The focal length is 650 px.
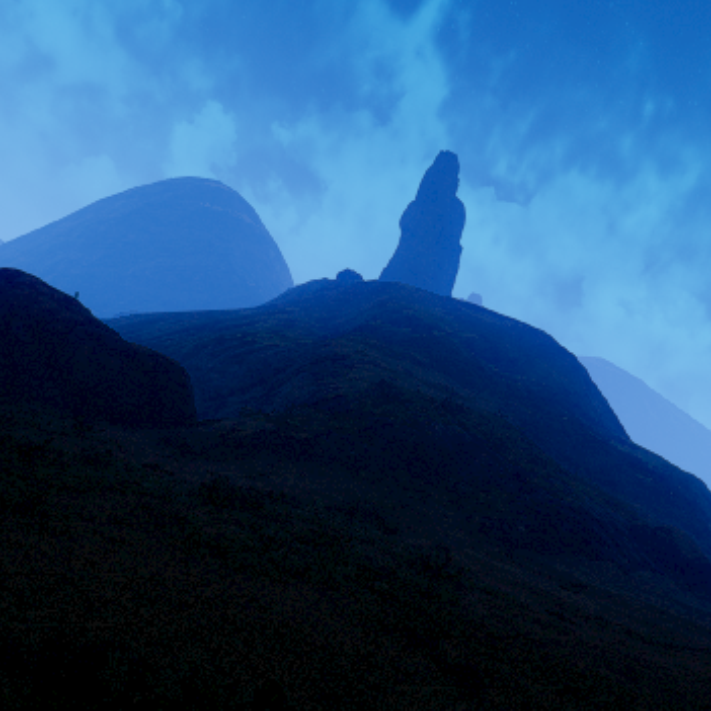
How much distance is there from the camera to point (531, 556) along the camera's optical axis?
2562 cm

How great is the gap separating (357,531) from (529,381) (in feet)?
170

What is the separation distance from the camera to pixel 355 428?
29.9 m

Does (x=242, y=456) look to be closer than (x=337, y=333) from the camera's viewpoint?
Yes

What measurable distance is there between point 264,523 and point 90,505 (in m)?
3.86

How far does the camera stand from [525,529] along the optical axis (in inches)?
1082

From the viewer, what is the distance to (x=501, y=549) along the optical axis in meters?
22.8

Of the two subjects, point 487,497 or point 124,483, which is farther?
point 487,497

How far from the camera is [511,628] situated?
32.5ft

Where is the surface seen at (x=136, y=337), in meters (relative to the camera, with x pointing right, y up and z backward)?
(-22.13, 1.77, -66.81)

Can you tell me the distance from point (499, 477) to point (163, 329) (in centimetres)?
4721

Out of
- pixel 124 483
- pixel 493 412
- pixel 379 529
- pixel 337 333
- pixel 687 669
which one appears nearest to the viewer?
pixel 687 669

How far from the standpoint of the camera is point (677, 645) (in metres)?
12.7

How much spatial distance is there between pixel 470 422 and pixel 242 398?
16537mm

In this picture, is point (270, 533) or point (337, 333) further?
point (337, 333)

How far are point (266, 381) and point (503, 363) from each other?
99.8 feet

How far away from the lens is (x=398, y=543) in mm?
15424

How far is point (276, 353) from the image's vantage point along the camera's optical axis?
51.4 metres

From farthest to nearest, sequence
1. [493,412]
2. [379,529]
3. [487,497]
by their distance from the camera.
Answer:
[493,412], [487,497], [379,529]

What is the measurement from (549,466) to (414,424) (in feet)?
36.8

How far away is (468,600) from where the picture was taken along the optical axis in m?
11.3

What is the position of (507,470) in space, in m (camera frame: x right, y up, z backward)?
(7.83, -5.94, -32.80)

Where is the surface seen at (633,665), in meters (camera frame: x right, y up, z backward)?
(4.47, -4.98, -9.92)
